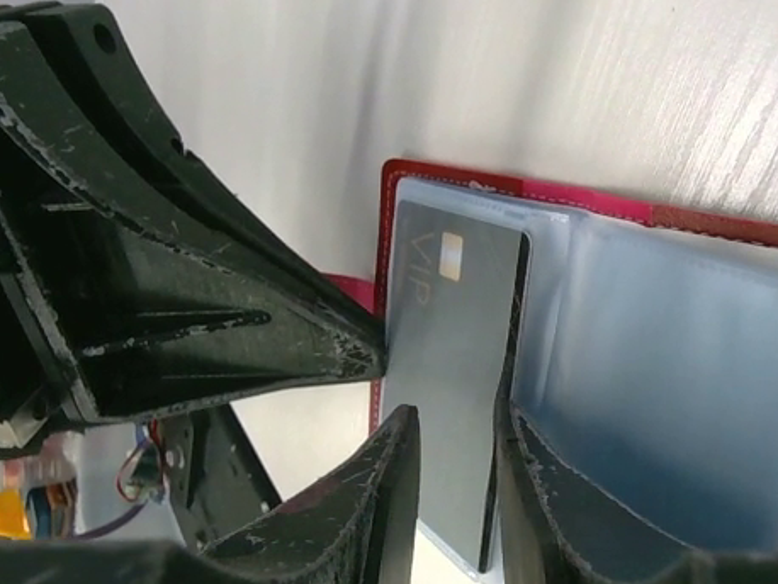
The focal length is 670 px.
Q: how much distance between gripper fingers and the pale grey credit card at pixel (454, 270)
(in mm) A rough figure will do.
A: 38 millimetres
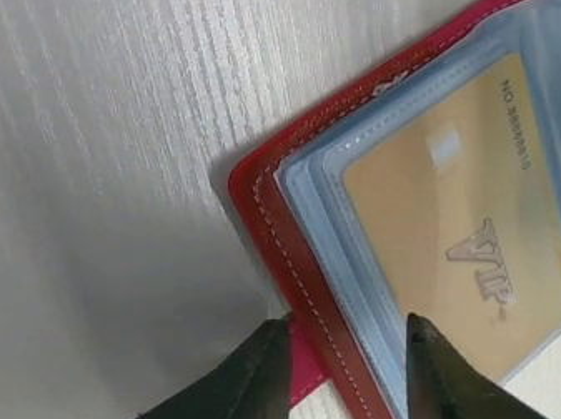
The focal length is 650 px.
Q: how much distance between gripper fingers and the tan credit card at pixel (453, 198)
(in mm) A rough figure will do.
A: 42 millimetres
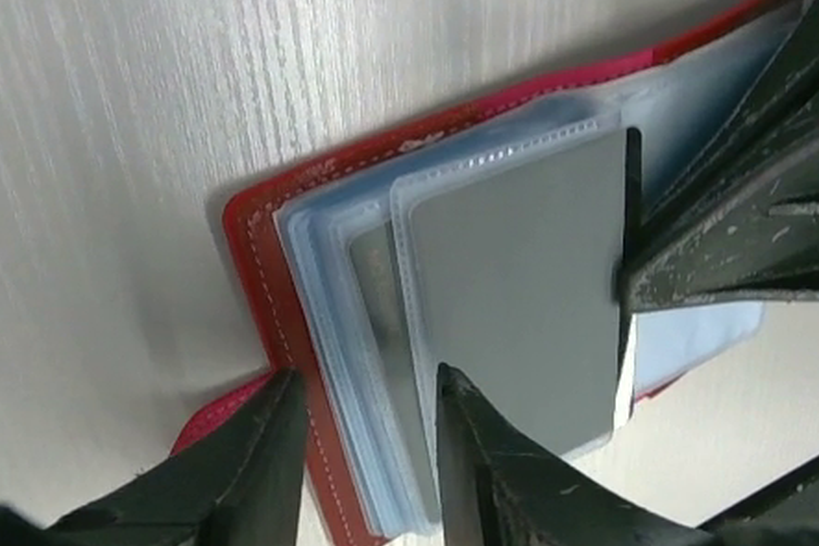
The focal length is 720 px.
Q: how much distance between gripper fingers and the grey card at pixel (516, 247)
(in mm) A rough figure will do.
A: 43 millimetres
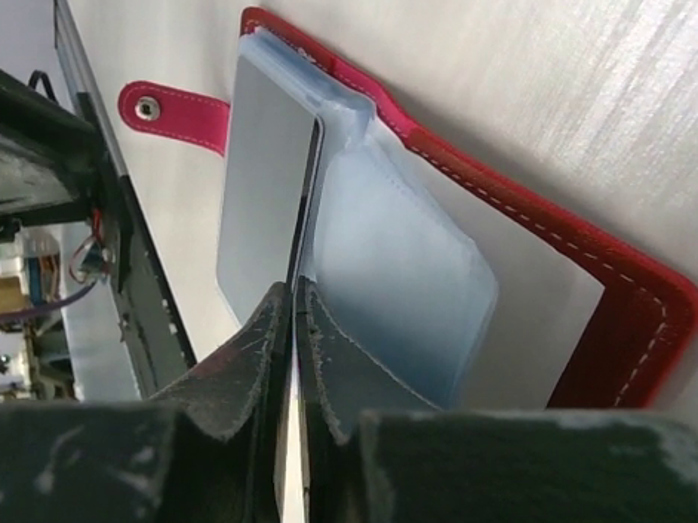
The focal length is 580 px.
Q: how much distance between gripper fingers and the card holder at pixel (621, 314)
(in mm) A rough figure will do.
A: 81 millimetres
